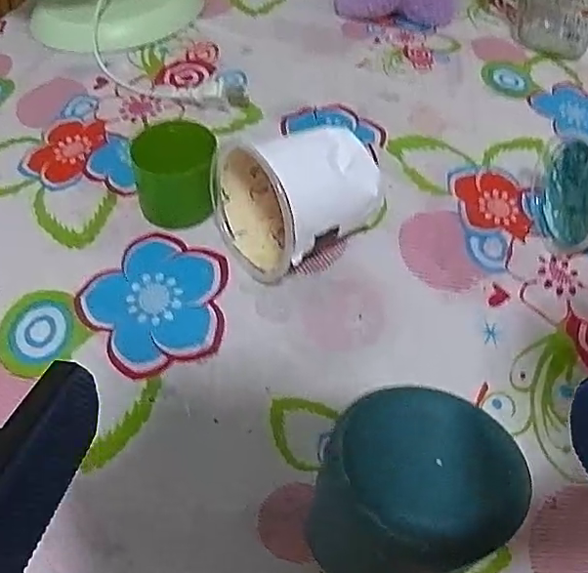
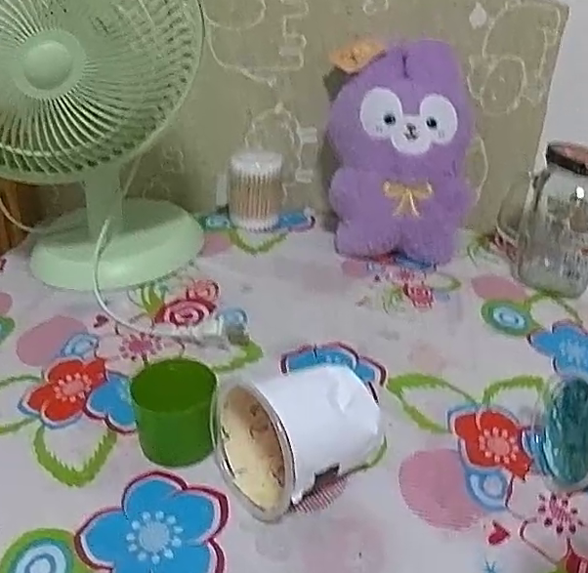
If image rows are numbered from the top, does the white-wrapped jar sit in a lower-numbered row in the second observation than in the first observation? No
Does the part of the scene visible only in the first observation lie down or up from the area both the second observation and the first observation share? Down
